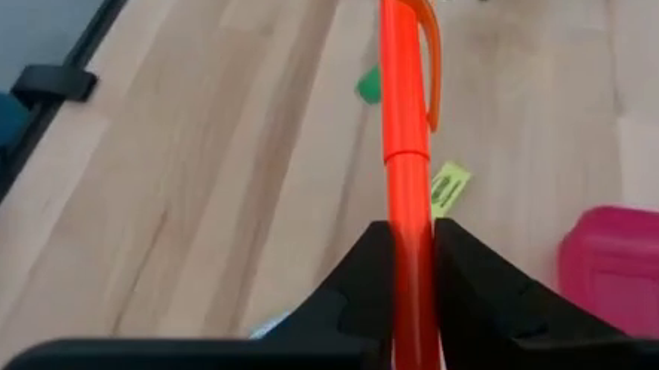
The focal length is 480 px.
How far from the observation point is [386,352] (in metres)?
0.062

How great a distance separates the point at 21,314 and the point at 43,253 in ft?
0.126

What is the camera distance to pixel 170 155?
353mm

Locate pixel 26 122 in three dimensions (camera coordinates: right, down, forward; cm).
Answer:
(-22.7, -4.8, 37.5)

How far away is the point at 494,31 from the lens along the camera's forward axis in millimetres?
393

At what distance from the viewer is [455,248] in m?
0.088

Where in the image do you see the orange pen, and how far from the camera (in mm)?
(406, 141), 114 mm

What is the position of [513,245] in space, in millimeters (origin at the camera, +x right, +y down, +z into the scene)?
(120, 40, 309)

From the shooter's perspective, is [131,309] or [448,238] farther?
[131,309]

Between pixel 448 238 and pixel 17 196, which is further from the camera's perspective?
pixel 17 196

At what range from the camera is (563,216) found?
0.316 meters

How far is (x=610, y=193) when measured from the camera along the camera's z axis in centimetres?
32.1

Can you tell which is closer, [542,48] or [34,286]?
[34,286]

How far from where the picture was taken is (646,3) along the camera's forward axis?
0.401 metres

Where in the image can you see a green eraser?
[371,86]

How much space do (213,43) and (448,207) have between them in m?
0.235

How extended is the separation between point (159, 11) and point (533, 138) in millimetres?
330

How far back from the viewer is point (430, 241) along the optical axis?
0.098 m

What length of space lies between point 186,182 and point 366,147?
0.422 ft
